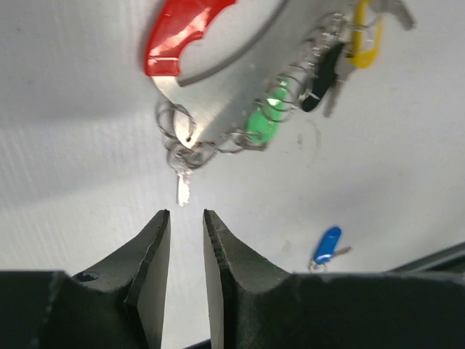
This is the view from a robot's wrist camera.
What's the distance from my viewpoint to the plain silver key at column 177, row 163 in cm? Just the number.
21.6
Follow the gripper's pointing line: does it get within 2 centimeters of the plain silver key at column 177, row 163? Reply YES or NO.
NO.
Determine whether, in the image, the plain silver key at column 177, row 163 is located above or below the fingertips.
Above.
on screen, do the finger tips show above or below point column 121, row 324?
Above.
